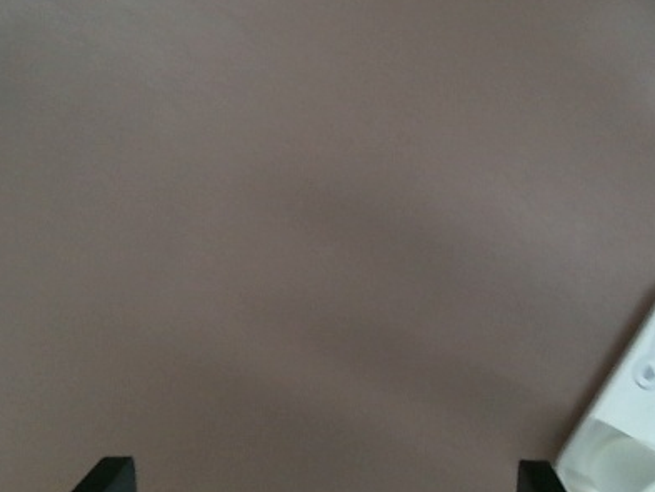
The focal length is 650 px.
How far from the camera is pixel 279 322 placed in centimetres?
51.8

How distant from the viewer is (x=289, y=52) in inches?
18.77

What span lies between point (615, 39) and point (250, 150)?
0.991 ft

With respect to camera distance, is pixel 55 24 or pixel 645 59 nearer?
pixel 55 24

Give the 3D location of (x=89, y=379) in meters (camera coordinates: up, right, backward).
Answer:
(-0.104, -0.184, -0.511)

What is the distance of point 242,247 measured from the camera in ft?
1.649

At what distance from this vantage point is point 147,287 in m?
0.501

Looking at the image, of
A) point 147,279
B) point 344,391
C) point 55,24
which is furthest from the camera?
point 344,391

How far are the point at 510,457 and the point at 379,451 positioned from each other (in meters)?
0.122

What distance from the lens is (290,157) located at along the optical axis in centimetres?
49.3

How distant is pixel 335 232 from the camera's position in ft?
1.666

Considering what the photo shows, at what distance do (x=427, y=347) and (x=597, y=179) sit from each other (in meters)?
0.199

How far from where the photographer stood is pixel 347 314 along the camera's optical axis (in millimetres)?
523

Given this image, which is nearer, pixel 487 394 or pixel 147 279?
pixel 147 279

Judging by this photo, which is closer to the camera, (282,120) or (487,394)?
(282,120)

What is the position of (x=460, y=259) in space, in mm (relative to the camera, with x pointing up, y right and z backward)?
(-11, 110, -524)

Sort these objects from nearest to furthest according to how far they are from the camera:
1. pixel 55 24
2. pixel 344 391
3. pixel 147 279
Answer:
1. pixel 55 24
2. pixel 147 279
3. pixel 344 391

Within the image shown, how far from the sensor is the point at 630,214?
532mm

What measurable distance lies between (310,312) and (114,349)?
0.154 metres

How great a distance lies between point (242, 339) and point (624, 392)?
1.120 feet

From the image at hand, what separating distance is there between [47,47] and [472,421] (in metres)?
0.443

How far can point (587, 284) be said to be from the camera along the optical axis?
0.541 metres

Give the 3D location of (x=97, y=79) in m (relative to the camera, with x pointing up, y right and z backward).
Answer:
(0.118, -0.162, -0.467)
